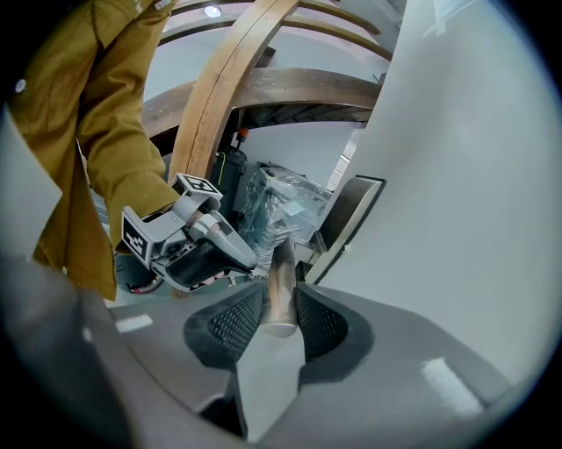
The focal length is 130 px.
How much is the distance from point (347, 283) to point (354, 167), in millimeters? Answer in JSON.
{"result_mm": 179}
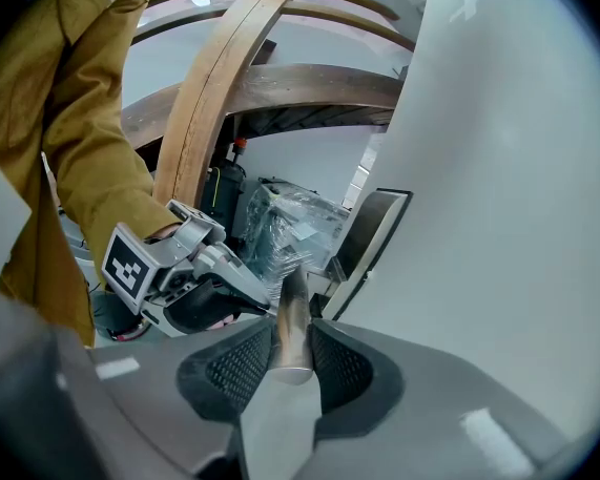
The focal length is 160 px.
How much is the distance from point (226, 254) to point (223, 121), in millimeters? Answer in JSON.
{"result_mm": 544}
